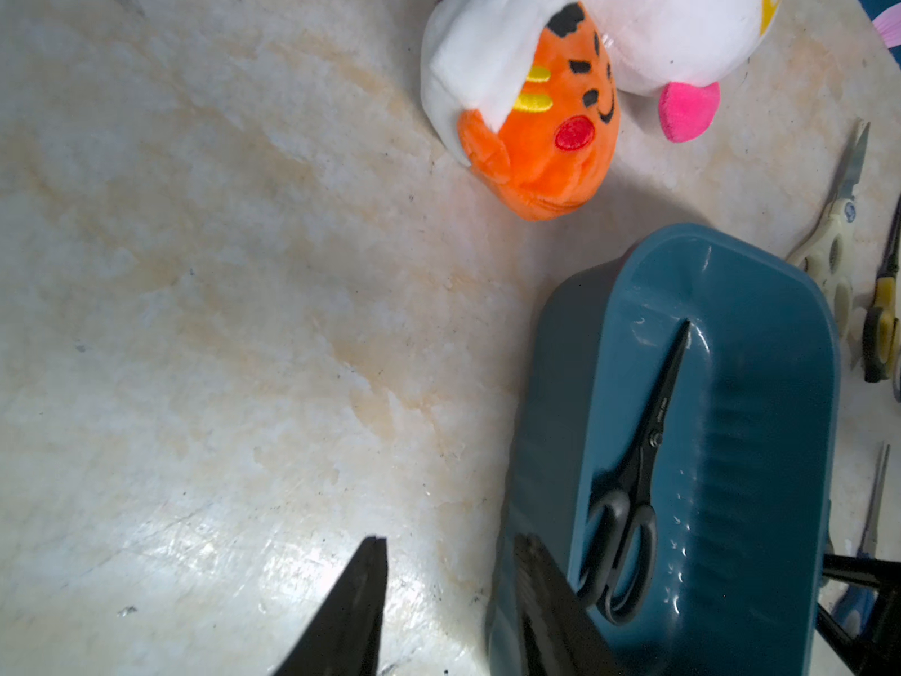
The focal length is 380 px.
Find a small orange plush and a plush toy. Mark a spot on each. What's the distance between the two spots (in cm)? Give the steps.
Small orange plush: pixel (543, 160), depth ~ 14.5 cm
Plush toy: pixel (517, 74), depth ~ 13.2 cm
Gap in the image plane ~ 2.5 cm
Depth gap = 14.5 - 13.2 = 1.3 cm
Straight-line distance = sqrt(gap in the image plane**2 + depth gap**2) = sqrt(2.5**2 + 1.3**2) = 2.8 cm
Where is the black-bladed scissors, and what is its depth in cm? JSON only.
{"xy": [626, 501], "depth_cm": 21.4}
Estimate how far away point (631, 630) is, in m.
0.23
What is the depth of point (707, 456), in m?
0.24
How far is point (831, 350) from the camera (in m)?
0.20
